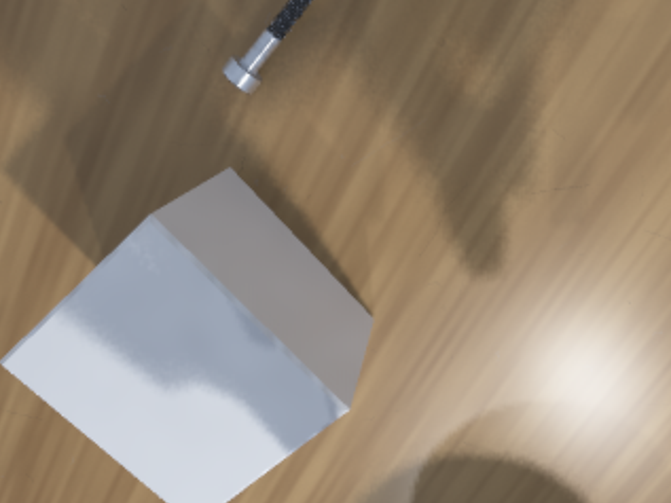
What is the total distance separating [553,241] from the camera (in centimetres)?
18.5

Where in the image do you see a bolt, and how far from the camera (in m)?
(269,41), 0.176 m

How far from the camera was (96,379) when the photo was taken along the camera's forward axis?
15.7 cm

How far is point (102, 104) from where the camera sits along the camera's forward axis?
0.196 m

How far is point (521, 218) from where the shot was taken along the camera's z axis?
0.606ft

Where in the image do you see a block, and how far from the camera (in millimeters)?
(200, 347), 150 millimeters

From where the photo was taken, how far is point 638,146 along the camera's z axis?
0.174 m

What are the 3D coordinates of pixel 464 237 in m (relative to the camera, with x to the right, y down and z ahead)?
(0.038, -0.004, 0.189)

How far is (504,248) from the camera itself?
18.8 centimetres

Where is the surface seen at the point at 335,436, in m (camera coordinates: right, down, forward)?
(0.001, 0.062, 0.216)

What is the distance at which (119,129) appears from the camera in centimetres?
19.7

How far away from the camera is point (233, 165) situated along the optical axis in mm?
195
